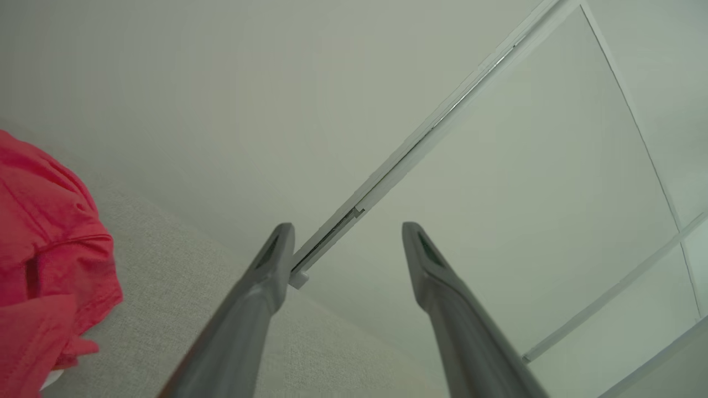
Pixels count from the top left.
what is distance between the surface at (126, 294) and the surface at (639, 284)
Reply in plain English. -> Close to 156.8 cm.
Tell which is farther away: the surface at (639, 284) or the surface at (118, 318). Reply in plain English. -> The surface at (639, 284) lies farther out.
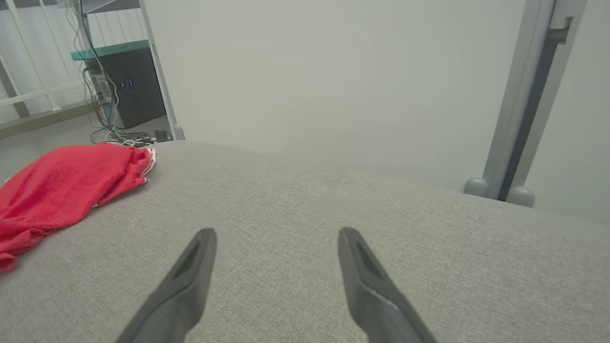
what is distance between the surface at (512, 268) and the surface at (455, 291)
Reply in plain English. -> Close to 5.0 cm.
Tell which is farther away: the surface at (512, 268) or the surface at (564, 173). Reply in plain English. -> The surface at (564, 173) lies farther out.
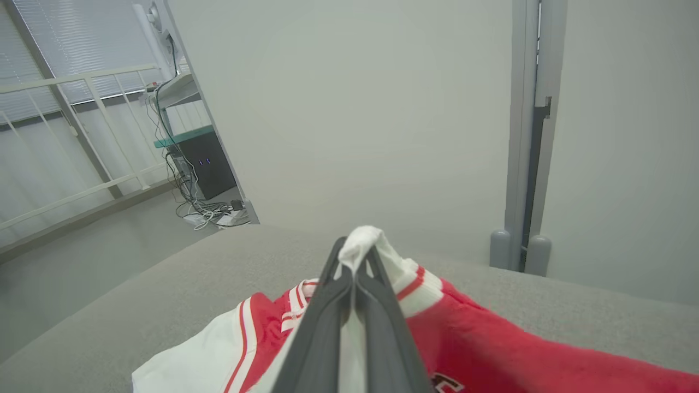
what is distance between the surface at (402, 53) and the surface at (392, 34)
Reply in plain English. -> Close to 3.9 cm.
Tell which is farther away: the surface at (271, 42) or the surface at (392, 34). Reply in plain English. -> The surface at (271, 42) lies farther out.
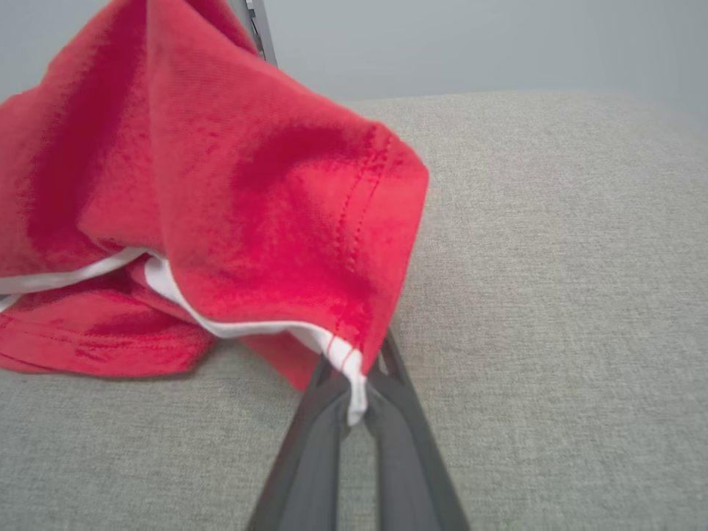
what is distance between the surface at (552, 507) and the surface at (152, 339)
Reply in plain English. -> Close to 16.4 cm.
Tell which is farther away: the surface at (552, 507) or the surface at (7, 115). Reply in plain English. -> The surface at (7, 115) lies farther out.
